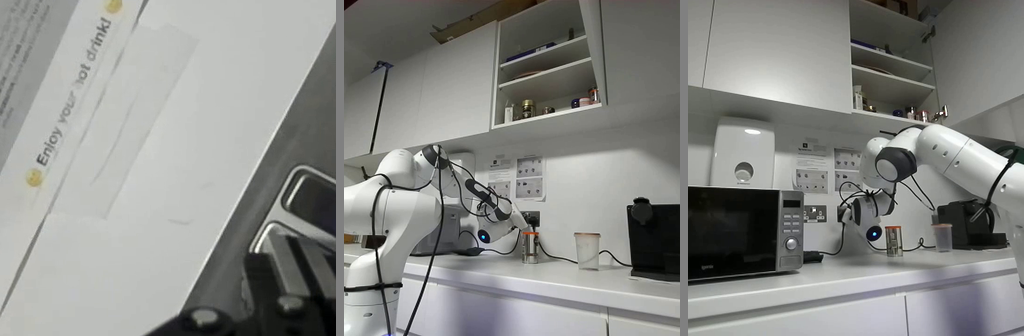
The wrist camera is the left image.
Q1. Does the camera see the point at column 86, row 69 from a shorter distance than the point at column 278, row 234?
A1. No

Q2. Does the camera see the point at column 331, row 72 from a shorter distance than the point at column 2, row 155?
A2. Yes

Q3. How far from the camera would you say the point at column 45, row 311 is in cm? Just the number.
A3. 20.3

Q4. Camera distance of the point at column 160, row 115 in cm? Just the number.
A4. 19.0

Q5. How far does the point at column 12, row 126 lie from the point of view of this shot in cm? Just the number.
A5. 20.4

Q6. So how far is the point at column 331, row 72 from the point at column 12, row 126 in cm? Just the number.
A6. 10.5

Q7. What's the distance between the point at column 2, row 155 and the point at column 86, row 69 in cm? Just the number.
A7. 4.2

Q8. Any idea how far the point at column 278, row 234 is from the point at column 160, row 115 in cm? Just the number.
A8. 5.3

